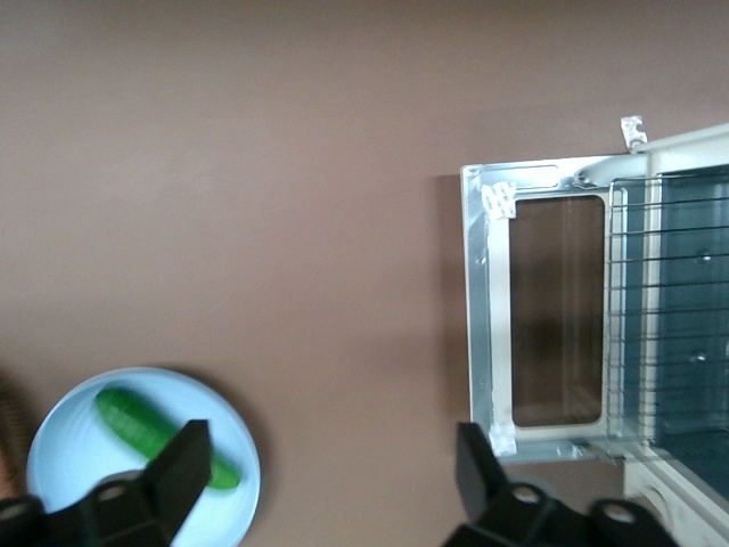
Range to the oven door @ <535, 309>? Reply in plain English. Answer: The camera's distance to the oven door @ <535, 309> comes out to 454 millimeters.
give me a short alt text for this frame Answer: A green cucumber on a light blue plate next to a small open oven, seen from a robot's wrist camera.
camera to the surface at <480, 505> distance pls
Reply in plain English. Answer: Along the camera's viewing axis, the surface at <480, 505> is 108 millimeters out.
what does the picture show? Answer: Two black gripper fingers at the bottom edge over a brownish surface, with a green cucumber on a pale blue plate at lower left and an open oven with a windowed door and wire rack at right.
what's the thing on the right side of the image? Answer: It's a small toaster-style oven with its door open and a wire rack inside.
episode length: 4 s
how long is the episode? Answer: The episode is 4 s long.
